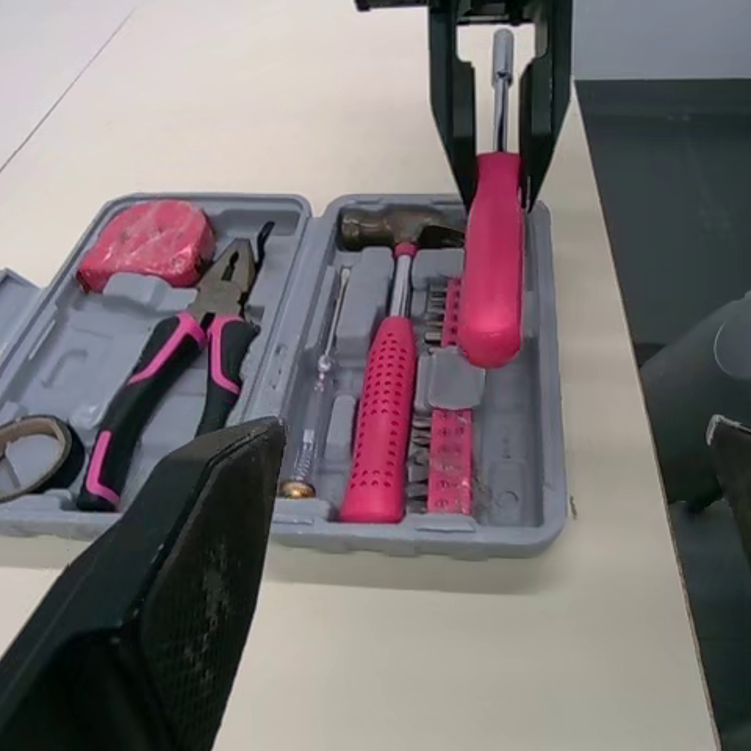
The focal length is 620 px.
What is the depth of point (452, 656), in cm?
20.7
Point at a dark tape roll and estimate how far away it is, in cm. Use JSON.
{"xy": [13, 460], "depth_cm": 25.5}
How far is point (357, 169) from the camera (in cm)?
39.1
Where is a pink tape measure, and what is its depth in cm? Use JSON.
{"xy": [144, 241], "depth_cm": 32.4}
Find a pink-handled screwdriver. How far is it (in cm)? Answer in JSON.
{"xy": [493, 260], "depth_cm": 17.3}
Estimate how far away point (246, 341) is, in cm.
28.4
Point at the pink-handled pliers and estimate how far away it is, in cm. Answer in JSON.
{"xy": [180, 368], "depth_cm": 28.2}
